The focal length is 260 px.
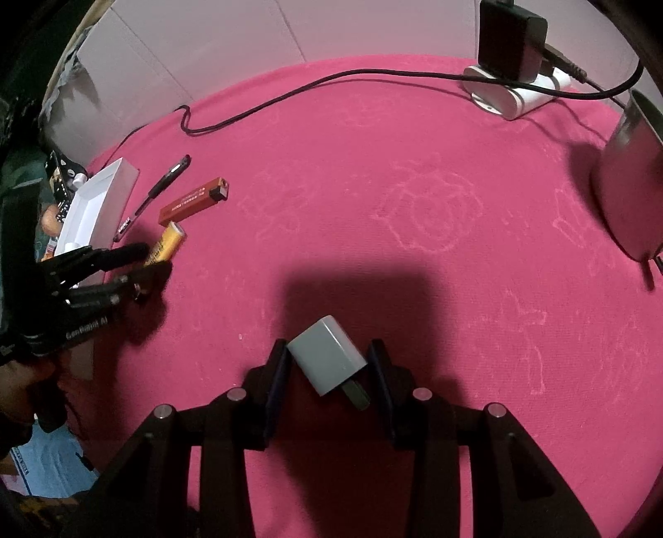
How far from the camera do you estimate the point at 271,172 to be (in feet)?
0.59

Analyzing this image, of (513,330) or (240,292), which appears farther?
(240,292)

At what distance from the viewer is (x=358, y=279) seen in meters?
0.14

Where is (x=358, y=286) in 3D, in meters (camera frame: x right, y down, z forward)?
(0.016, 0.004, 0.139)

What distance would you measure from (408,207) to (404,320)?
0.214 feet

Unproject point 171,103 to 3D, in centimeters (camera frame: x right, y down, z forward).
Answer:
(-25.7, -28.7, 28.2)

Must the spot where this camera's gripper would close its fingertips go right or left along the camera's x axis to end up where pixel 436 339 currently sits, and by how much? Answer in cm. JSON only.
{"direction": "right", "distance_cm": 5.4}

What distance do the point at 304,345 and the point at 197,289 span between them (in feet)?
0.37

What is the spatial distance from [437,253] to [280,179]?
0.398 ft

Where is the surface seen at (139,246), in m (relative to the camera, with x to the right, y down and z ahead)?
(-0.180, -0.031, 0.192)

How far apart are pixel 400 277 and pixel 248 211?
11.8 centimetres

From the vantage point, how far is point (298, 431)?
128 millimetres

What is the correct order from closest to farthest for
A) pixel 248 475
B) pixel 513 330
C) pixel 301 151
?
1. pixel 513 330
2. pixel 248 475
3. pixel 301 151

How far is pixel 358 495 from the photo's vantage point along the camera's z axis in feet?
0.35

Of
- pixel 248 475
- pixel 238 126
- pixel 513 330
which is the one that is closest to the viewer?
pixel 513 330

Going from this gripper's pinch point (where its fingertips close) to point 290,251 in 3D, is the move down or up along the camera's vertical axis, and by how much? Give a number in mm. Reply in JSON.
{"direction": "up", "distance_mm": 54}

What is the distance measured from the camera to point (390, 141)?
0.513 feet

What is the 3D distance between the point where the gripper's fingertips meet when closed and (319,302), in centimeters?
2.8

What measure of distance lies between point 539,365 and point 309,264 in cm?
14.6

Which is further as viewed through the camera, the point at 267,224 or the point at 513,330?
the point at 267,224

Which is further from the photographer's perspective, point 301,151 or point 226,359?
point 301,151

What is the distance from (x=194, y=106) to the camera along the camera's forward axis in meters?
0.27

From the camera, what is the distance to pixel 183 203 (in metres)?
0.19

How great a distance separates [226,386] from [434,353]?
13.1cm

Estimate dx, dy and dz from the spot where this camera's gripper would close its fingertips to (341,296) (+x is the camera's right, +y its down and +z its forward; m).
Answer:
(0.006, -0.027, 0.011)

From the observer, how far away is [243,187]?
18.6 cm

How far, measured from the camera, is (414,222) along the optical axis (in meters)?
0.14
